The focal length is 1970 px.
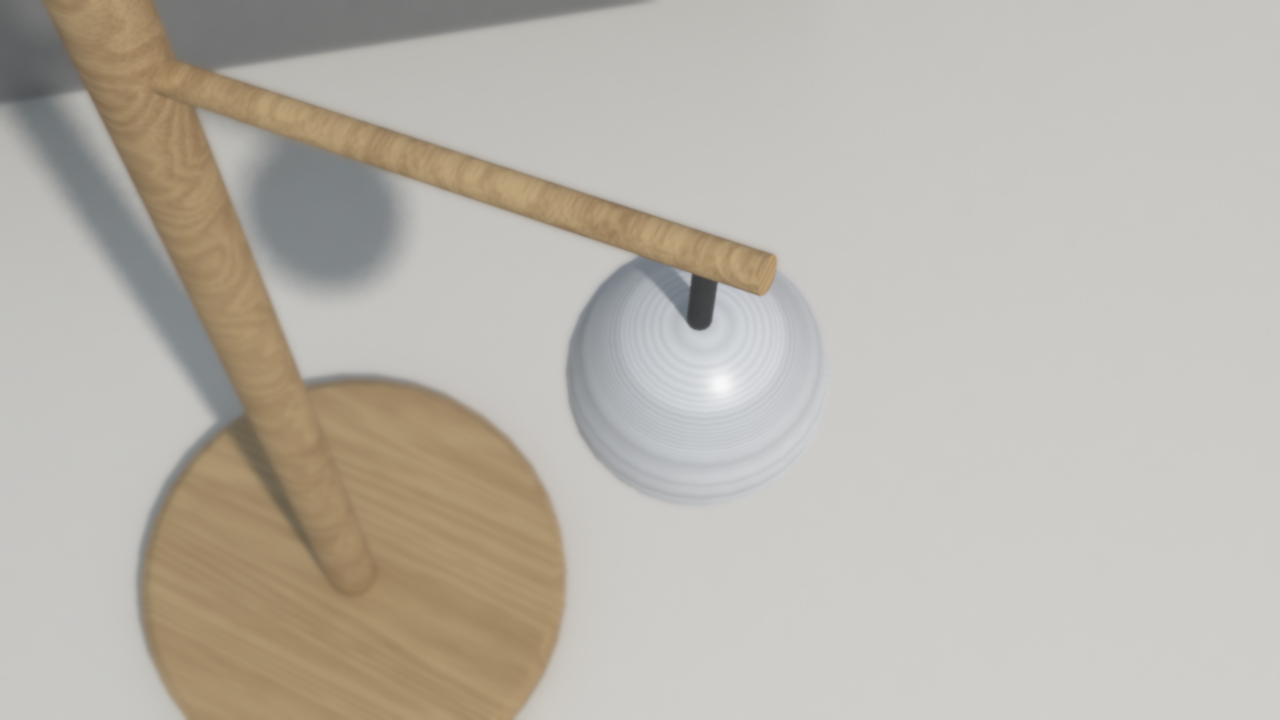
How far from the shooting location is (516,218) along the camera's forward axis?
23.28 inches

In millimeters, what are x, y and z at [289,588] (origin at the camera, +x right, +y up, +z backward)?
(-95, -62, -535)

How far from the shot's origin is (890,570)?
55.5 centimetres

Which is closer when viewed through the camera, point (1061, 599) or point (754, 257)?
point (754, 257)

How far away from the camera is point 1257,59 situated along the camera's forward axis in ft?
2.02

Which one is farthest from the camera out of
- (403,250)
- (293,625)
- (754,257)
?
(403,250)

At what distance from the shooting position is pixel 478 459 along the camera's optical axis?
1.802 feet

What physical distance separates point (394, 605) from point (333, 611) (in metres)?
0.02

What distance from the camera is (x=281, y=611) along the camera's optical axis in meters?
0.53

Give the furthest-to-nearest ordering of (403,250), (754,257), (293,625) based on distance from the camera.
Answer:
(403,250) > (293,625) > (754,257)

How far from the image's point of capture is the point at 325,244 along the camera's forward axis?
1.926 feet

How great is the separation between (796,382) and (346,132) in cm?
6.9

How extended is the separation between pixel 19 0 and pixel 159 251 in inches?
3.23

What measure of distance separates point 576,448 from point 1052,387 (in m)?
0.14

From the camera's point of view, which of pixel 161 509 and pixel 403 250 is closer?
pixel 161 509

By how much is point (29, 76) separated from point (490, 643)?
0.22 meters

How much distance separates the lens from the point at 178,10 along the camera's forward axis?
57.3 cm

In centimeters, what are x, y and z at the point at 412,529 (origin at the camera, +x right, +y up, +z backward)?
(-6.3, -4.7, -54.2)

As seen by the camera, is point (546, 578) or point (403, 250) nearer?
point (546, 578)

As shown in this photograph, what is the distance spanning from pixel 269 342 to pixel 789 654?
0.23 meters

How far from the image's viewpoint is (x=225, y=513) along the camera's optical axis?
542mm

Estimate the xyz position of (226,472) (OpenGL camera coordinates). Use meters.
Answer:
(-0.115, -0.031, -0.546)

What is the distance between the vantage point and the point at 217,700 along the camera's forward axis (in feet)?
1.72
